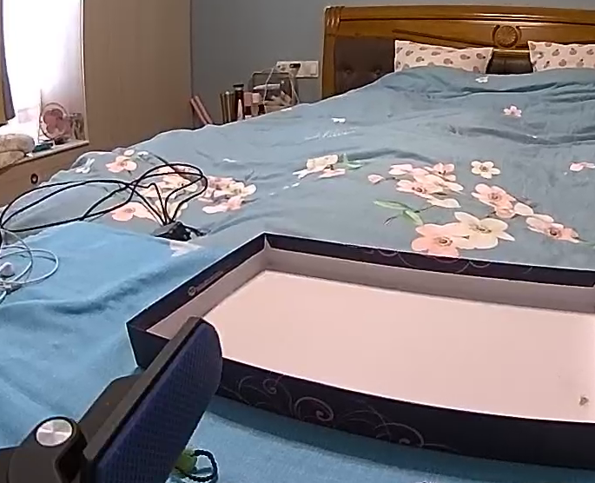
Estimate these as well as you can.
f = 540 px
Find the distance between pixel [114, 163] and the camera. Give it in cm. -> 124.9
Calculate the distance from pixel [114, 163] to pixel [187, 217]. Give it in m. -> 0.411
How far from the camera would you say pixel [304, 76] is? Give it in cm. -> 272.8
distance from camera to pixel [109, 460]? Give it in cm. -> 7.6
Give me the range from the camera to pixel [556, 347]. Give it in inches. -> 13.0
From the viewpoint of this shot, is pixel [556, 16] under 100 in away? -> yep
